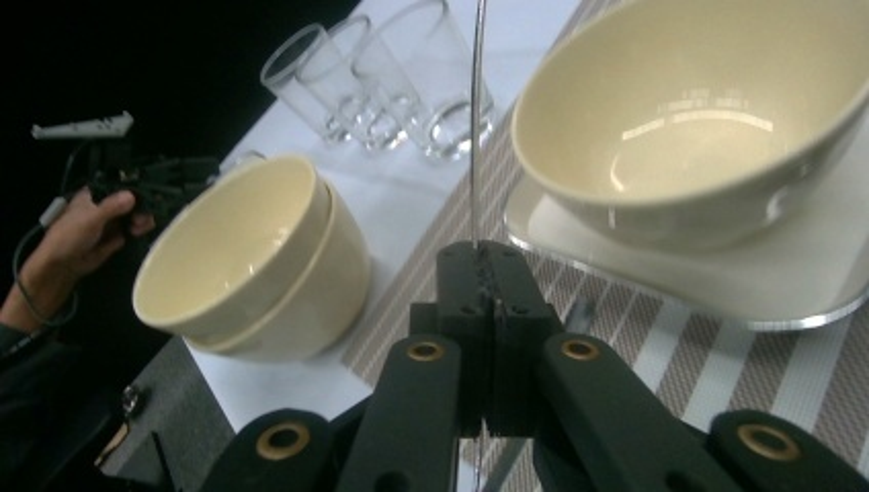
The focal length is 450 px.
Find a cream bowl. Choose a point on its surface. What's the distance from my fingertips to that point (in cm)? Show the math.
Where the fingertips would meet: at (468, 280), depth ≈ 11.2 cm
Cream bowl: at (306, 322), depth ≈ 23.6 cm
Ahead = object depth - fingertip depth = 23.6 - 11.2 = 12.4 cm
Right of the fingertips ≈ -7.6 cm
Down from the fingertips ≈ 3.2 cm
Straight-line distance = √(ahead² + right² + down²) = √(12.4² + (-7.6)² + 3.2²) = 14.9 cm
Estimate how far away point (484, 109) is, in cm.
31.5
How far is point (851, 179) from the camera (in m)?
0.174
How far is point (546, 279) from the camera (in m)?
0.223
